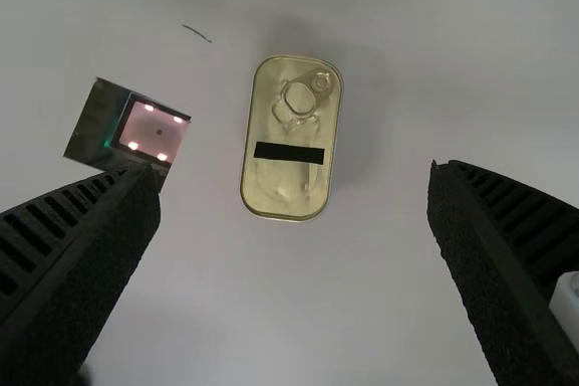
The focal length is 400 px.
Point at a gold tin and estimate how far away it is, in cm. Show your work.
Position in the image: (295, 103)
Edges: (280, 220), (301, 57)
Size in the image = sqrt((301 - 280)^2 + (220 - 57)^2) = 164 px
Physical size: about 10.1 cm
Distance from the camera = focal length * physical size / size in the image = 400 * 10.1 / 164 = 24.6 cm
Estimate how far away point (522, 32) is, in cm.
31.0
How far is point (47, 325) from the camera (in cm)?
6.4
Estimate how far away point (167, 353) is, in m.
0.286
